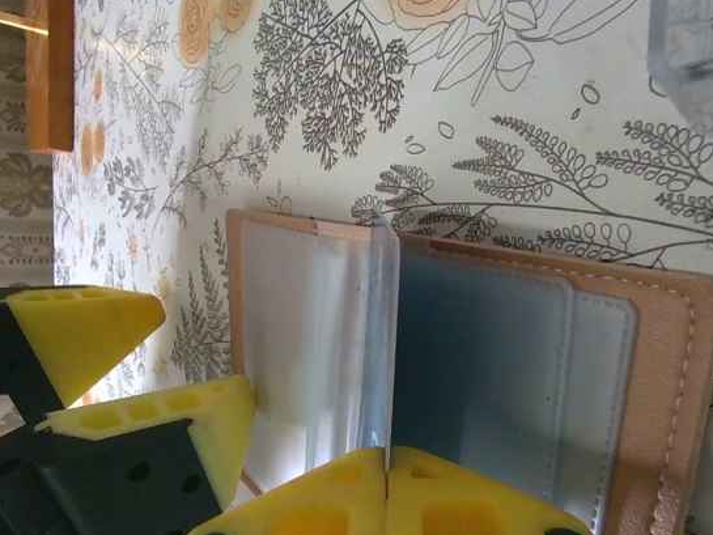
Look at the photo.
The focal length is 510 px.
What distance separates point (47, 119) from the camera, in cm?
I'd estimate 42.3cm.

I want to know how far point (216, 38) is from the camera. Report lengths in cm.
That's 21.4cm.

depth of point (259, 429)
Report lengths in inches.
Point (259, 429) sits about 7.3in away.

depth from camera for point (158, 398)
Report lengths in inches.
It's about 6.2in away.

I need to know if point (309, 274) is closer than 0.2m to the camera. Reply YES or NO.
YES

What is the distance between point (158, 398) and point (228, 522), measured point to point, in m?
It's about 0.102m.

